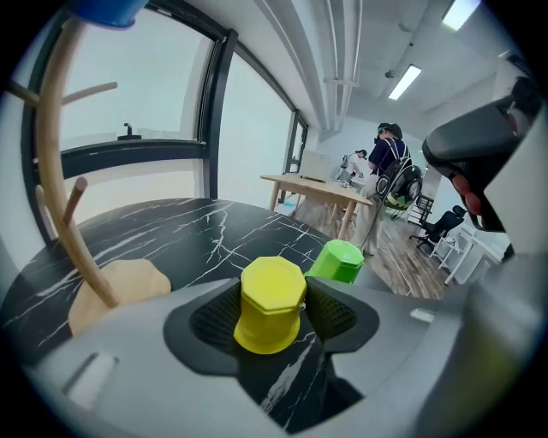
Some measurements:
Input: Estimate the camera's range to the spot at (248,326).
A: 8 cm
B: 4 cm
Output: A
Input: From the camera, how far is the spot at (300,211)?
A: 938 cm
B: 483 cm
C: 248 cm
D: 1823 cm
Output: C
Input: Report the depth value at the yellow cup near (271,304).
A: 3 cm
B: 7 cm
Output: B
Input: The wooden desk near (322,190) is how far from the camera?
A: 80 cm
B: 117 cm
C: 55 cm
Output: A
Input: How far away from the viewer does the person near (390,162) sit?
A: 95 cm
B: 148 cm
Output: A
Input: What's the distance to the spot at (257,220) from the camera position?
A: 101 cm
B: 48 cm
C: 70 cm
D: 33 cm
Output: D
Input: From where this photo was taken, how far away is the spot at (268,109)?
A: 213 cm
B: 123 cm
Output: B
